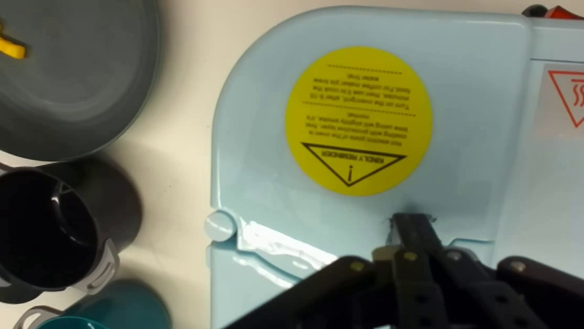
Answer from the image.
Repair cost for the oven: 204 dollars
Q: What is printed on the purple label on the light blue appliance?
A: The label is yellow, not purple; it says "Kindly Reminder".
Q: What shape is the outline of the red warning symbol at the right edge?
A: It is a triangle.
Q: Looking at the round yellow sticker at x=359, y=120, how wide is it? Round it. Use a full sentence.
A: The width across the round yellow sticker at x=359, y=120 works out to 7 cm.
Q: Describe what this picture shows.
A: A light blue appliance with a warning sticker sits on a pale surface beside a dark round pan and some cups, with a black gripper at the bottom edge.
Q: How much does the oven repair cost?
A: 204 dollars
